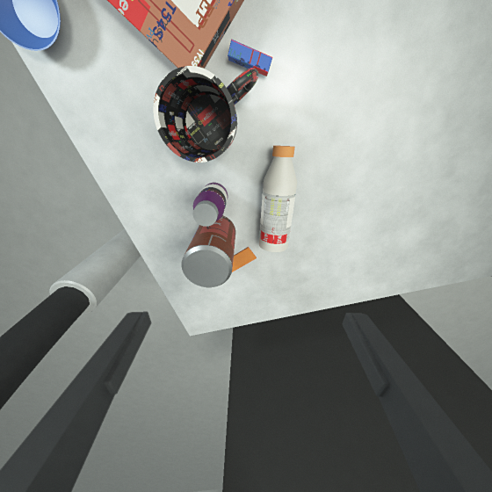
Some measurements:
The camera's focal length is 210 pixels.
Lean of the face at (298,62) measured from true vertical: 90 degrees
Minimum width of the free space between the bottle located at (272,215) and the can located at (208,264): 4.1 cm
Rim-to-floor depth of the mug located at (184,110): 9.9 cm
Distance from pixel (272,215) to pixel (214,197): 9.1 cm
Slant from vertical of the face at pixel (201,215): 90 degrees
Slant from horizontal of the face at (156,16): 0 degrees
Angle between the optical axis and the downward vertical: 28 degrees
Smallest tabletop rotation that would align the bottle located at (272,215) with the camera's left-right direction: 88 degrees
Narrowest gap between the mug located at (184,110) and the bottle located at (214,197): 4.1 cm
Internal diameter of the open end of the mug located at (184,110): 7.2 cm
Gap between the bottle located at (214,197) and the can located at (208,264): 0.9 cm
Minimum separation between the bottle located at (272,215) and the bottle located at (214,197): 5.5 cm
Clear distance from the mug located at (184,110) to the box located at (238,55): 2.0 cm
